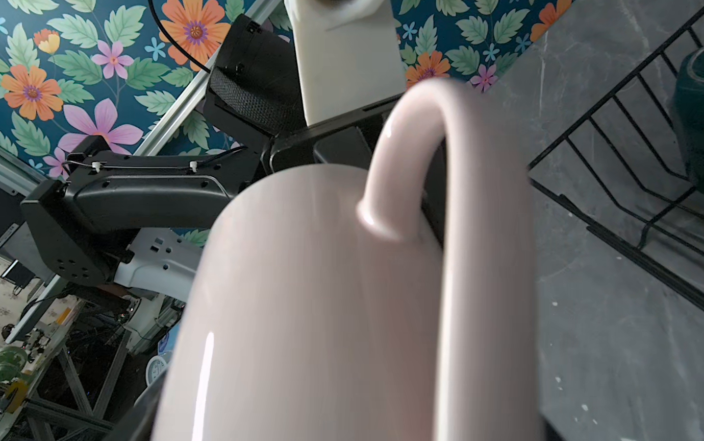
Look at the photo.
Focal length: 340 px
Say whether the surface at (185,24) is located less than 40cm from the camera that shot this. nope
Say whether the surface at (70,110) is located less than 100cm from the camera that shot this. yep
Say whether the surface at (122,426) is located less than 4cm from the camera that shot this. nope
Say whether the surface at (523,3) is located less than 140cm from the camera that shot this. yep
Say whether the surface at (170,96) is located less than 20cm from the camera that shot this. nope
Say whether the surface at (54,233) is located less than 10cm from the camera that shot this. nope
